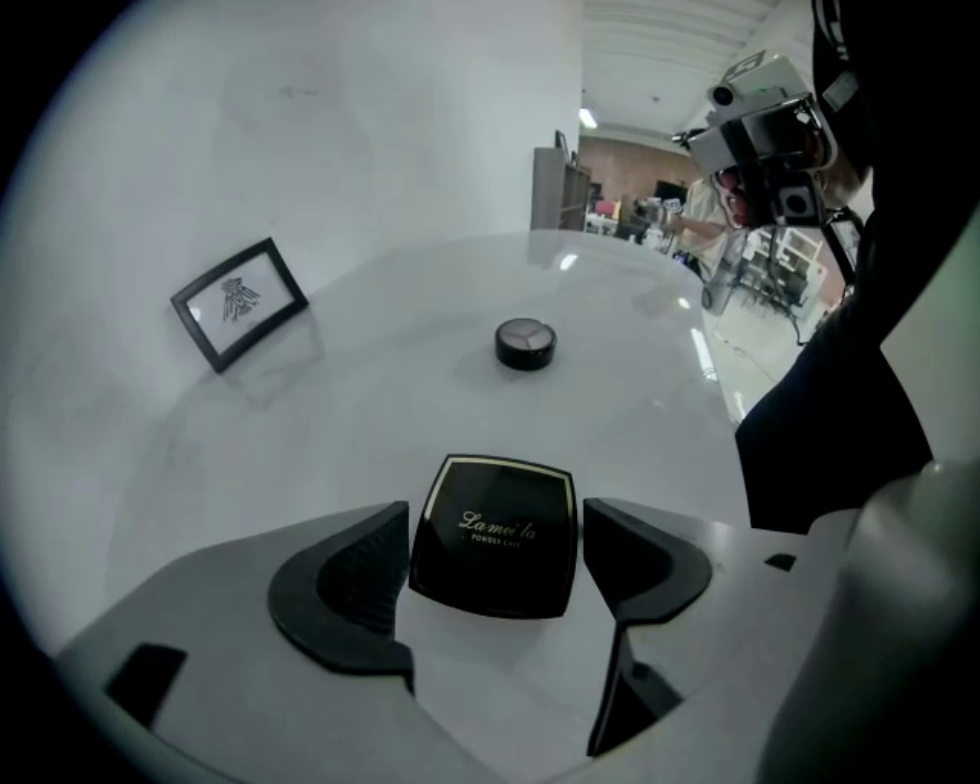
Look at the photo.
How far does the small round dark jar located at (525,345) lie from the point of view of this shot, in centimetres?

17.3

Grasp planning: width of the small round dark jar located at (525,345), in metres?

0.046

